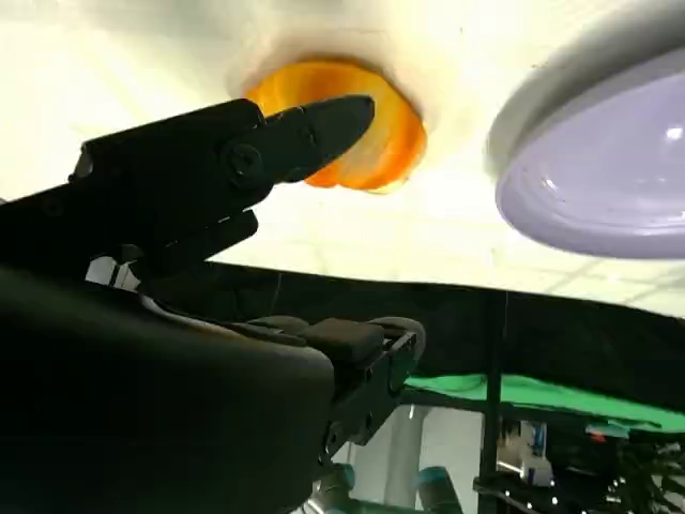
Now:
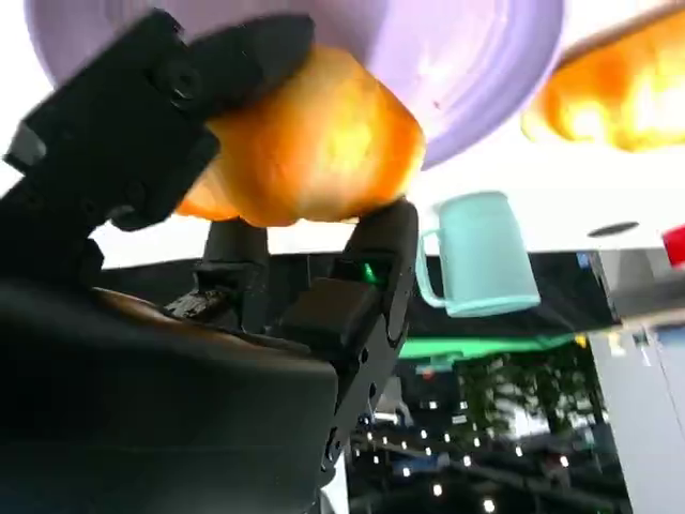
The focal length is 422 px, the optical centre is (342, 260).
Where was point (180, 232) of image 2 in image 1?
[448, 263]
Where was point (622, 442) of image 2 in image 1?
out of view
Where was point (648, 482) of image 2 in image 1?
out of view
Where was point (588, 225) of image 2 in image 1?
out of view
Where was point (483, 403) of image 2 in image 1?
[647, 489]
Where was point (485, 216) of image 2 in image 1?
out of view
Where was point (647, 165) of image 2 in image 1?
out of view
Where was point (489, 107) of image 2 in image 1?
out of view
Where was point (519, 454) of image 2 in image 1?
out of view
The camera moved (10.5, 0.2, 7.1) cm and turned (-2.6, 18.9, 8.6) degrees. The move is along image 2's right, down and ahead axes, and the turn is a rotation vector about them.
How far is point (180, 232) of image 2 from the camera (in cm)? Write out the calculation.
Match in image 1: (448, 263)
Lens distortion: small
Corrected for the turn = (448, 263) rotated by (2.6, -18.9, -8.6) degrees = (305, 239)
Parallax in x = 305 - 180 = 125 px
Pixels from centre = 305 - 342 = -37 px
Depth = (focal length * move right - pixels from centre * move ahead) / parallax = (422 * 10.5 - (-37) * 7.1) / 125 = (4431 - (-262.7)) / 125 = 4693.7 / 125 = 37.5 cm
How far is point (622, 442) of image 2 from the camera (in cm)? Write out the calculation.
Match in image 1: out of view, so can't triangulate
Estimated depth: about 197.5 cm
